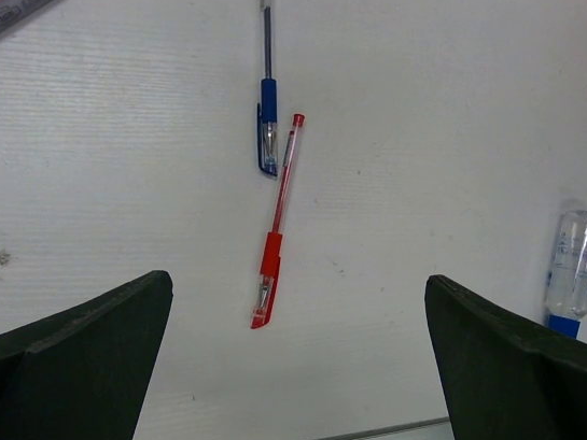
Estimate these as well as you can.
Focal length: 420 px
Q: Does the hand's line of travel pass the blue pen at column 266, row 125 at a distance of 0.021m or less?
A: No
Q: Is the red pen at column 270, row 253 within a radius of 0.063m around the gripper fingertips?
A: No
Q: how far sideways is the grey marker at column 3, row 14 from the tool tip
Answer in a sentence.
A: The lateral shift required before the jaws line up with the grey marker at column 3, row 14 is 0.168m to the left.
Q: With 0.3m more along my pointing direction, would I still be short of the blue pen at column 266, row 125?
A: No
Q: How far does the hand have to reach forward to get level with the grey marker at column 3, row 14? Answer in a sentence.
A: Along the gripper's pointing direction, the grey marker at column 3, row 14 lies ahead of the fingertips by 0.161m.
